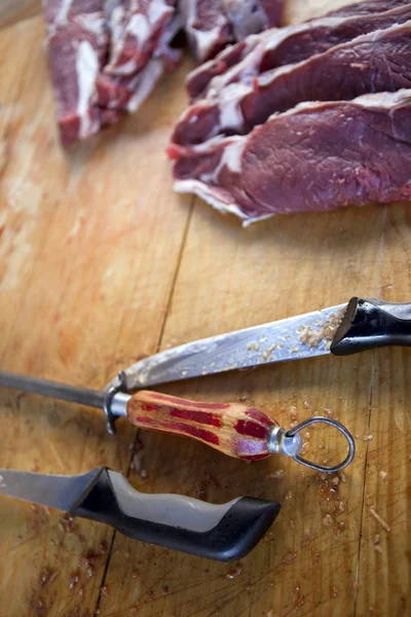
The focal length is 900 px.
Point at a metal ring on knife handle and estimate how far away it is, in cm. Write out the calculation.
Location: (336, 426)
Opposite edges: (294, 427), (351, 460)
Apparent span = √((351 − 294)² + (460 − 427)²) = 66 px
Physical span ≈ 4.6 cm
Distance = focal length × physical span ÷ apparent span = 900 × 4.6 ÷ 66 = 62.7 cm
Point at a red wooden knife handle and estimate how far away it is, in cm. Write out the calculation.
Location: (206, 423)
Opposite edges: (127, 404), (268, 438)
Apparent span = √((268 − 127)² + (438 − 404)²) = 145 px
Physical span ≈ 10.5 cm
Distance = focal length × physical span ÷ apparent span = 900 × 10.5 ÷ 145 = 65.2 cm
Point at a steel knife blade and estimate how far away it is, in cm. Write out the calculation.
Location: (241, 349)
Opposite edges: (112, 382), (340, 322)
Apparent span = √((340 − 112)² + (382 − 322)²) = 236 px
Physical span ≈ 18.3 cm
Distance = focal length × physical span ÷ apparent span = 900 × 18.3 ÷ 236 = 69.8 cm
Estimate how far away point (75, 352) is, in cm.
80.1
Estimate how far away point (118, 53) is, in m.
0.896
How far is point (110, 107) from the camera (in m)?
0.915
